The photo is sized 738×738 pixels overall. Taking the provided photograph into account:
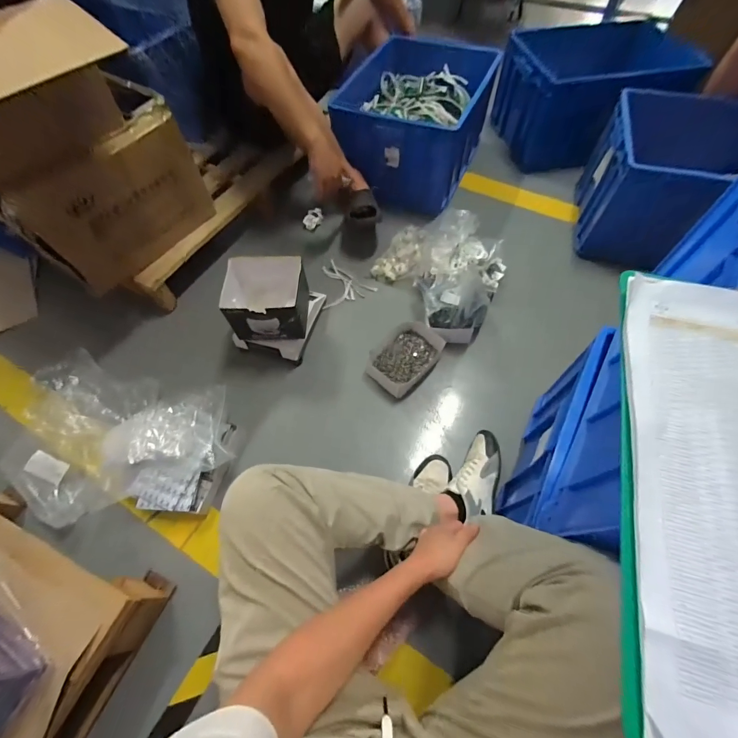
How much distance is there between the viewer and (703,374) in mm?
257

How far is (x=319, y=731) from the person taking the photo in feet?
1.27

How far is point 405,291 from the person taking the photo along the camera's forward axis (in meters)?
1.05

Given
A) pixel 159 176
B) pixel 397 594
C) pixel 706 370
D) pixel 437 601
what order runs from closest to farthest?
pixel 706 370, pixel 397 594, pixel 437 601, pixel 159 176

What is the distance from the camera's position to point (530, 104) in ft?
3.89

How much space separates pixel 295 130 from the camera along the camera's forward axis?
2.787ft

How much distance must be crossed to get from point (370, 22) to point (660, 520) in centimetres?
165.6

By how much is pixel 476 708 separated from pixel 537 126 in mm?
1502

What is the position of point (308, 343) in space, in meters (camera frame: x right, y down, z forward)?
(-0.168, -0.070, 0.977)

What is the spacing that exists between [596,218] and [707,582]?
110.8 cm

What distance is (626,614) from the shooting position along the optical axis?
0.20 metres

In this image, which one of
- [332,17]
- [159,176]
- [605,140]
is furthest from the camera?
[332,17]

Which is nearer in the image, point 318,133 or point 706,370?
point 706,370

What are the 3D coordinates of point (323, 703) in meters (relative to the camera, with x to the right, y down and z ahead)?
(-0.049, 0.353, 0.370)

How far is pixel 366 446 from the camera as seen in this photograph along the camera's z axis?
2.874 ft

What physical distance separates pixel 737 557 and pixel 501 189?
4.324 feet

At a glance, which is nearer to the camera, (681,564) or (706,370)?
(681,564)

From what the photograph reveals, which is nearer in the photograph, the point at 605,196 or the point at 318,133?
the point at 318,133

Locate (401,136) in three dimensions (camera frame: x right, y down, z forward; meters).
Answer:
(0.099, -0.696, 1.050)

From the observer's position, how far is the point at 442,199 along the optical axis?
1141mm

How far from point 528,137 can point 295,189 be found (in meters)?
0.85

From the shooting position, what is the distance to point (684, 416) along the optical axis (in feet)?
0.80

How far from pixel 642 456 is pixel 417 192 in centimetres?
110.4
